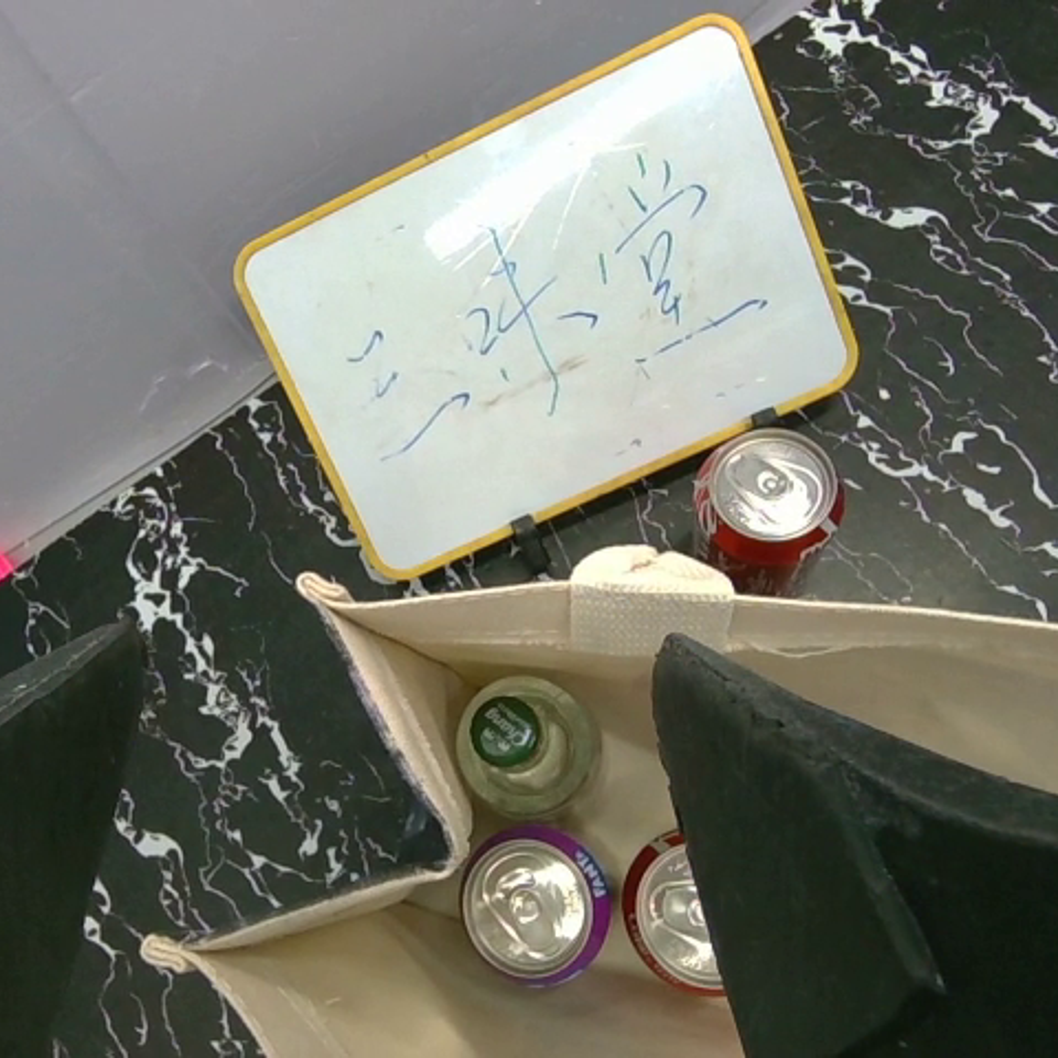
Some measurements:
the white framed board or the purple-topped can seen at x=530, y=904 nearer to camera Answer: the purple-topped can
I'm wondering whether the white framed board is less wide than 0.3 m. Answer yes or no. Answer: yes
What is the true length of the white framed board, not its size in pixels? Roughly is fine. Answer: 0.30 m
Estimate depth: the red can seen at x=673, y=918. Roughly is fine. Answer: 0.34 m
How far back from the lens is the green-capped bottle? Roughly is fine. Answer: 0.33 m
